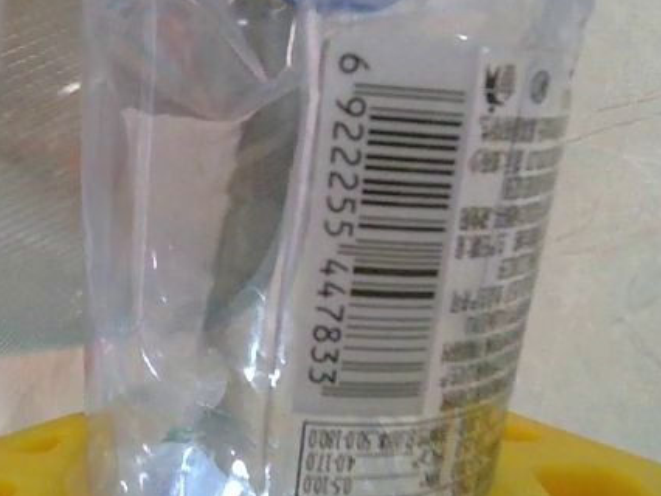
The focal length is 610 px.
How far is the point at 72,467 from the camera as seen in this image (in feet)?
0.23

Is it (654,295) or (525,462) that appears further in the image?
(654,295)

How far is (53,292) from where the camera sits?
0.21 meters

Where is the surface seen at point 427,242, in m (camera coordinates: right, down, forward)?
(0.009, -0.001, 0.060)

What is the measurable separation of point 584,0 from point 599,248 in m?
0.08

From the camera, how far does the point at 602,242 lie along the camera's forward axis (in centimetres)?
20.5

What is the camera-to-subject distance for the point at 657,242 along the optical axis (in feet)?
0.64

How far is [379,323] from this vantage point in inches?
2.37

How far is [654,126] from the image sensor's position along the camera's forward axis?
19.7 centimetres

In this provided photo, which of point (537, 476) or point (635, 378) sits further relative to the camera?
point (635, 378)

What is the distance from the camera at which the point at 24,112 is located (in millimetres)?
165

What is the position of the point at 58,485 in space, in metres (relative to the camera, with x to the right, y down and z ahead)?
(-0.031, 0.027, 0.067)

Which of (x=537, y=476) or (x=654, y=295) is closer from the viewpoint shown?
(x=537, y=476)

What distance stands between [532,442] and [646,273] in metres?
0.14

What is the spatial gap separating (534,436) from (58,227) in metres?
0.16

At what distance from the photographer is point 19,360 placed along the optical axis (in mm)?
458

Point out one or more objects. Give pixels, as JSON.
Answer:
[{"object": "clear bottle", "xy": [339, 239]}]

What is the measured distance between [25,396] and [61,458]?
1.423ft
